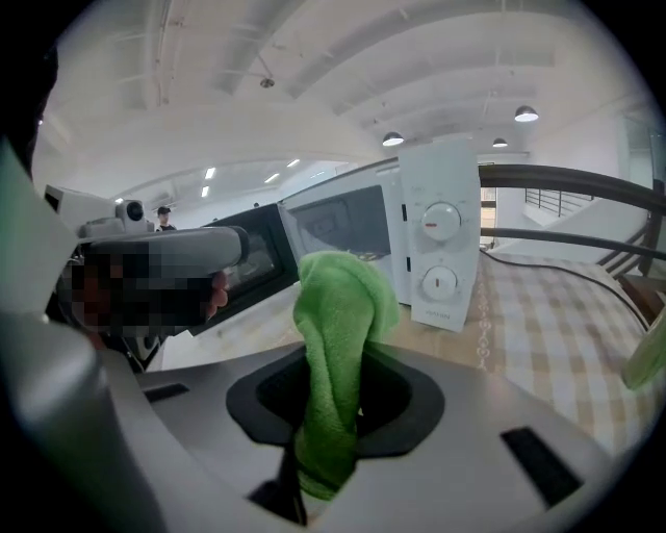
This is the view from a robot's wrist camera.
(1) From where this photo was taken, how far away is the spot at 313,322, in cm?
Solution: About 9.7 centimeters.
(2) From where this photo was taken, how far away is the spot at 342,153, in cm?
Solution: About 358.7 centimeters.
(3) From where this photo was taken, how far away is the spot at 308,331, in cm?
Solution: About 9.3 centimeters.
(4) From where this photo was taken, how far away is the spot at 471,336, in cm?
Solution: About 18.0 centimeters.
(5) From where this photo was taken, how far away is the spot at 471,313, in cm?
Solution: About 21.6 centimeters.
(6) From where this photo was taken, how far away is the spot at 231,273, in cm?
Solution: About 36.7 centimeters.
